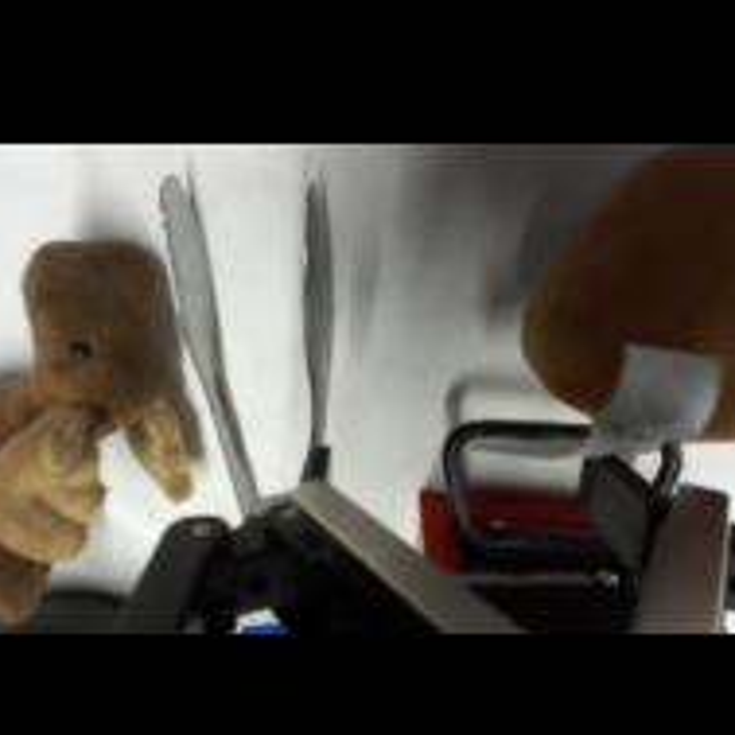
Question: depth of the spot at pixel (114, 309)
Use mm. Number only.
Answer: 174

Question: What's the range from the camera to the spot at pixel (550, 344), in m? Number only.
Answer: 0.167

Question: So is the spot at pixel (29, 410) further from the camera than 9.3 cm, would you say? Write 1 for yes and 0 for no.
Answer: 1

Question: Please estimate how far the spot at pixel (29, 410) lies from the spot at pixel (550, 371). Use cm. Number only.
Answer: 19.5

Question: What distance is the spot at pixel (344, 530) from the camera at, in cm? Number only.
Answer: 9.2

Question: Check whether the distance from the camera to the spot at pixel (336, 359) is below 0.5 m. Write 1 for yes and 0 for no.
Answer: 1

